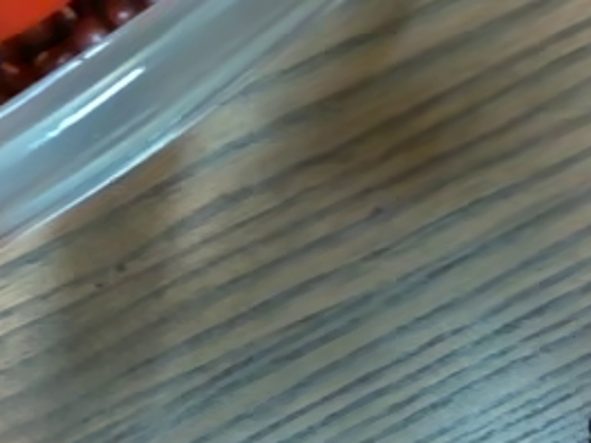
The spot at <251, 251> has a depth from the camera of 15 cm.
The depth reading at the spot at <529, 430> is 16 cm.
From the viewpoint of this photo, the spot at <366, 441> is 16 cm away.
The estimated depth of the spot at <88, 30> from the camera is 11 cm.
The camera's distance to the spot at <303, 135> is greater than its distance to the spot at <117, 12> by 4 cm.
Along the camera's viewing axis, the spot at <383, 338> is 16 cm out.
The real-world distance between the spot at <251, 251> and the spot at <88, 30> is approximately 6 cm.
